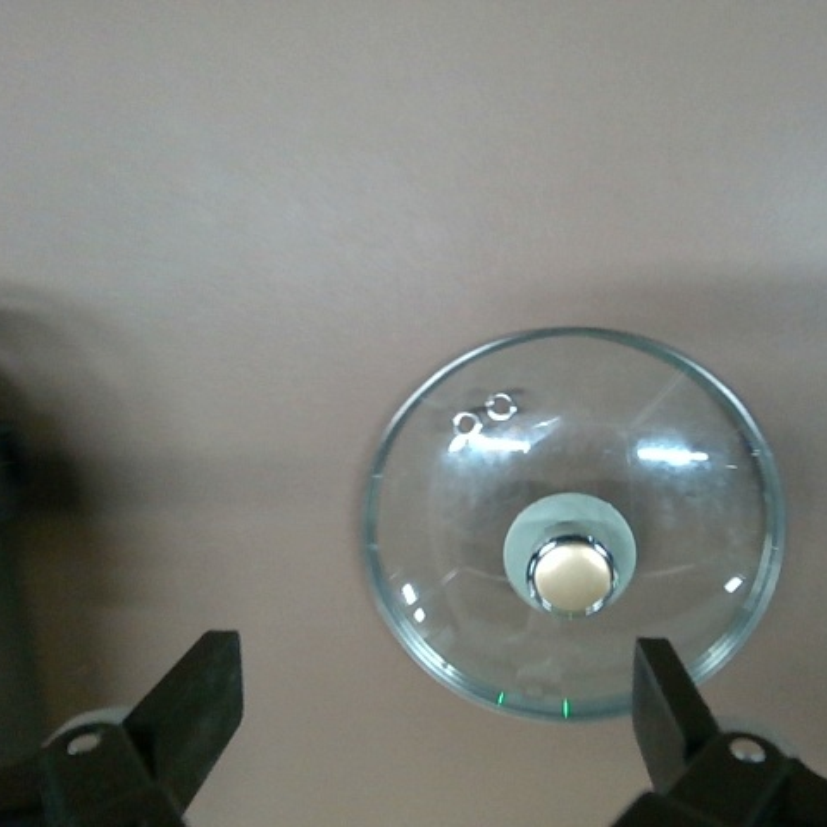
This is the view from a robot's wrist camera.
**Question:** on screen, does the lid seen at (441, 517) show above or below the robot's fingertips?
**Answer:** The lid seen at (441, 517) appears above the robot's fingertips in the 2D image.

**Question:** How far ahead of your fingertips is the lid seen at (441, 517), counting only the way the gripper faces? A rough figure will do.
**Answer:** It's 9 in.

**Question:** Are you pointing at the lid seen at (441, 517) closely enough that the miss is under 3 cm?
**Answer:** yes

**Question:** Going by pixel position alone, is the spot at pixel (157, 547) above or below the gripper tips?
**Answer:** In the shot, the spot at pixel (157, 547) is above the gripper tips.

